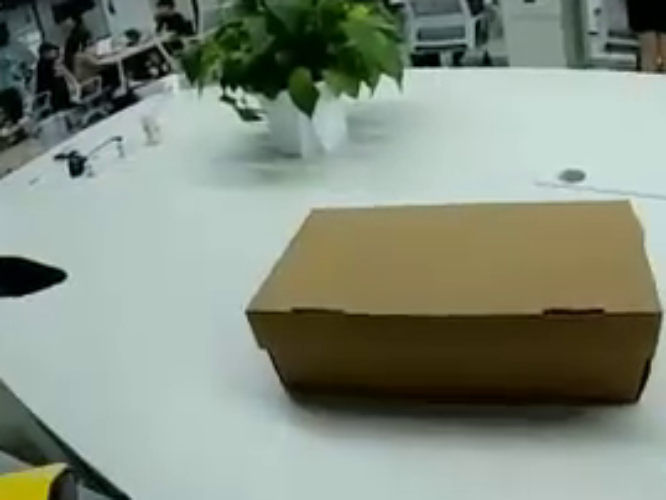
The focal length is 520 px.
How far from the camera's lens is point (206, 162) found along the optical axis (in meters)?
1.030

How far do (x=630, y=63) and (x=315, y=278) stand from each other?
3.125m

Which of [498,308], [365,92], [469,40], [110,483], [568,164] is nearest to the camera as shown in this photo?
[498,308]

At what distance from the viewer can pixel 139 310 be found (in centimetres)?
60.4

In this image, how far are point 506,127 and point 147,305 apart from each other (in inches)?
25.03

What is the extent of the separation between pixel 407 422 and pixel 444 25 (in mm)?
3439

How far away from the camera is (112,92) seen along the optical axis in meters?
5.584

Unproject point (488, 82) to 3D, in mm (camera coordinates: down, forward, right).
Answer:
(-377, 1093, 347)

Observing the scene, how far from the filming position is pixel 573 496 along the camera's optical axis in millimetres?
285

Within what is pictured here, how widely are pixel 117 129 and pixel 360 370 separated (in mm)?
1477

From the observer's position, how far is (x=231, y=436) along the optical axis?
40.5cm

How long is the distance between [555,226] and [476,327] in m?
0.125

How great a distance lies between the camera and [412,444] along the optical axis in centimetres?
36.0

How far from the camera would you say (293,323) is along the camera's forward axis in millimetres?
388

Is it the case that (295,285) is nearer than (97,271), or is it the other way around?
(295,285)

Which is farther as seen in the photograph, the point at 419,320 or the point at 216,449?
the point at 216,449

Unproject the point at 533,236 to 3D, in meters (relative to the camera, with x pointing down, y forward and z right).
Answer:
(-0.011, 0.390, 0.158)

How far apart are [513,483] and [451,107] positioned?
821mm

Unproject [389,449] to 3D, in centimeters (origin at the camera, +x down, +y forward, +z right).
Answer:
(14.6, 36.1, 4.0)

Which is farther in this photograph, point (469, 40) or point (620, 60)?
point (469, 40)

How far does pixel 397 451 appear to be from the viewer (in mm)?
358

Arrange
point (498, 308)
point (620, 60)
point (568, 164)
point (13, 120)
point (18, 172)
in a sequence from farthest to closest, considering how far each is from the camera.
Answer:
1. point (13, 120)
2. point (620, 60)
3. point (18, 172)
4. point (568, 164)
5. point (498, 308)

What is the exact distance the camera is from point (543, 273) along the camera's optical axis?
1.145ft
